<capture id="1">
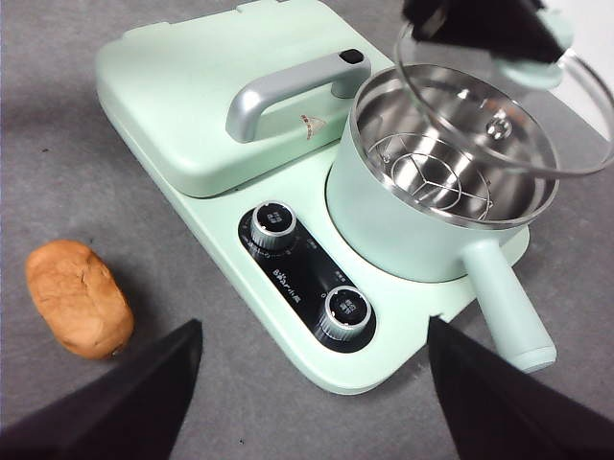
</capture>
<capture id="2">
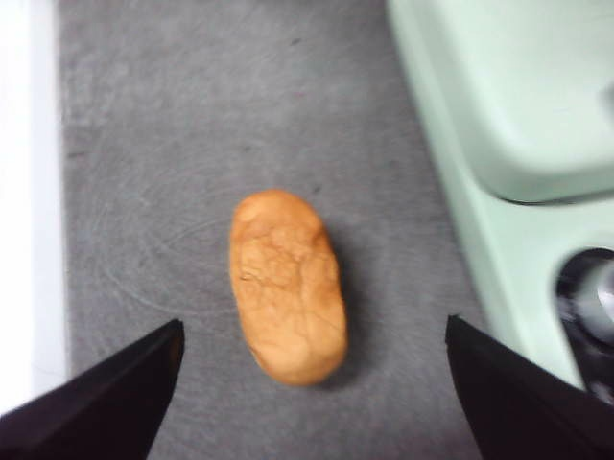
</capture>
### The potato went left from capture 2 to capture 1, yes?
yes

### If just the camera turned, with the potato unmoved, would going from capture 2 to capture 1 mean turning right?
yes

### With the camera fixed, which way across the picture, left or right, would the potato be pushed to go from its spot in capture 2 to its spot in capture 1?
left

